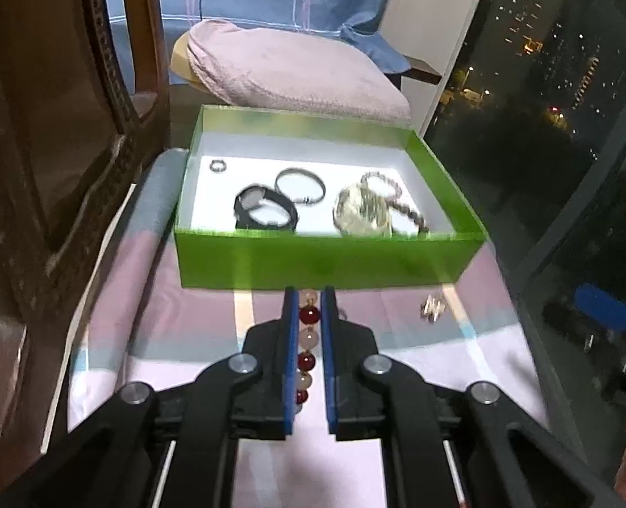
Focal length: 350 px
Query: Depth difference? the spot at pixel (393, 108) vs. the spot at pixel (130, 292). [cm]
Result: The offset in depth of the spot at pixel (393, 108) relative to the spot at pixel (130, 292) is 25.0cm.
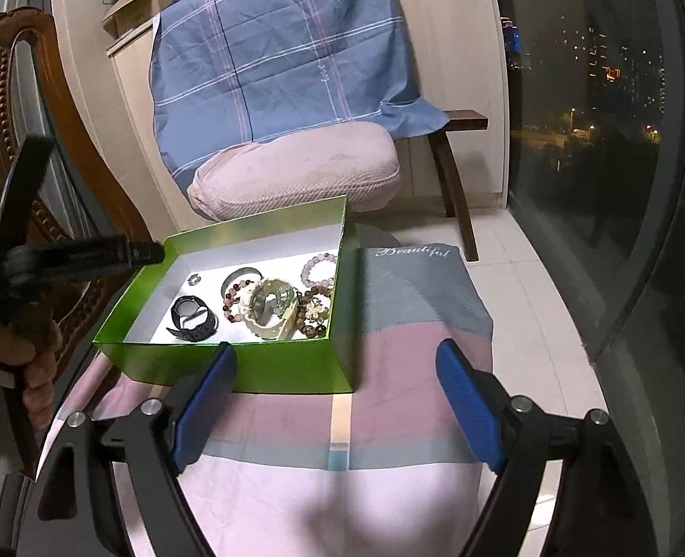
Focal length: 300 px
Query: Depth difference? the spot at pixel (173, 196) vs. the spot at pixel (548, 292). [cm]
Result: The offset in depth of the spot at pixel (173, 196) relative to the spot at pixel (548, 292) is 48.2cm.
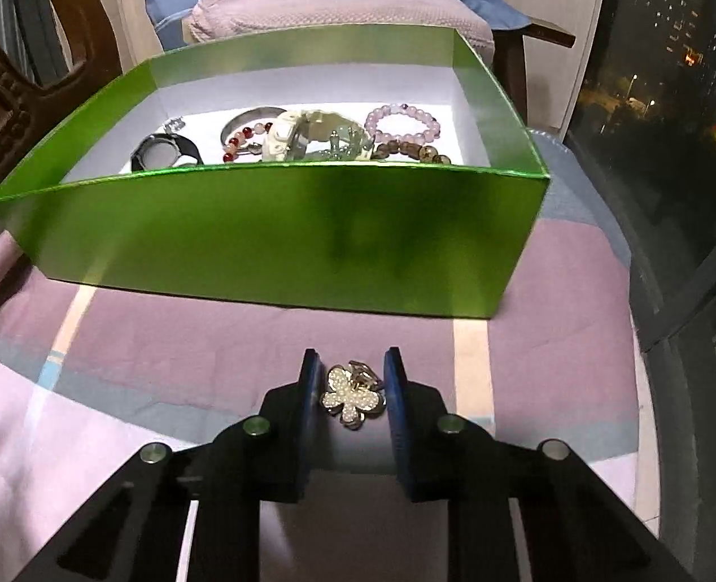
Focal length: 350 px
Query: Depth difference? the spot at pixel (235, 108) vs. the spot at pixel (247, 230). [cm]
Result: The offset in depth of the spot at pixel (235, 108) relative to the spot at pixel (247, 230) is 15.3cm.
